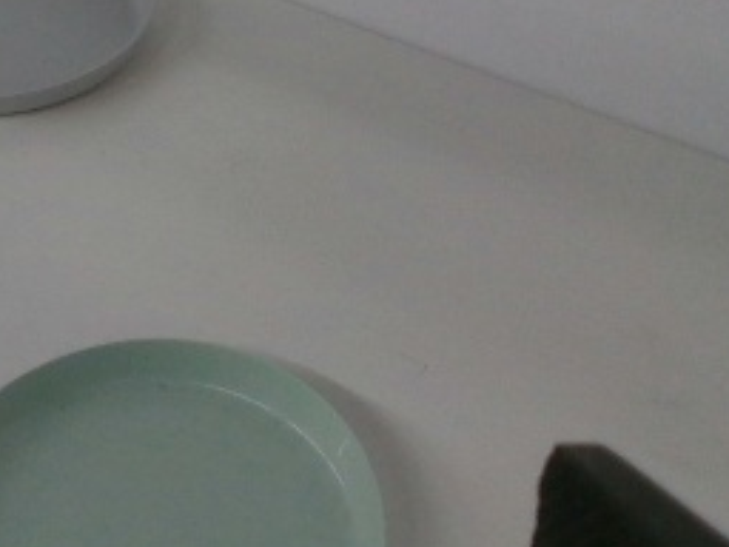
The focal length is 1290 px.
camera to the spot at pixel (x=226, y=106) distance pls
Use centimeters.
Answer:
Roughly 70.1 cm.
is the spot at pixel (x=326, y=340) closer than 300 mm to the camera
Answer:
Nope.
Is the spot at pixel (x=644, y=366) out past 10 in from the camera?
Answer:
Yep.
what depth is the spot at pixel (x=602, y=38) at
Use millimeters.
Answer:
The camera is 687 mm from the spot at pixel (x=602, y=38).
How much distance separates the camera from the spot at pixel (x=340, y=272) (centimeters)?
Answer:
Its depth is about 62.4 cm.
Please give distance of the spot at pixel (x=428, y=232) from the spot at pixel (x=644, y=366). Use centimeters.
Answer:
Close to 11.8 cm.
